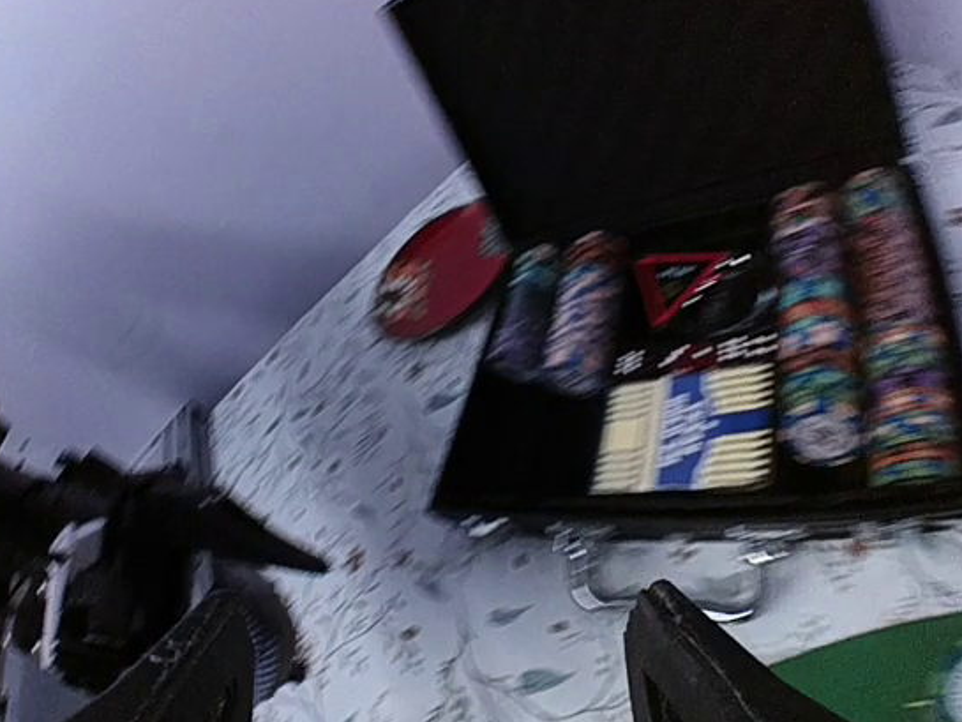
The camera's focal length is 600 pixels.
Needed: the hand-frame displacement taking the fingertips to the case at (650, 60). Reply in plain English. Your fingertips get to the case if you move the hand 13.0 cm to the right, 8.6 cm up and 29.2 cm forward.
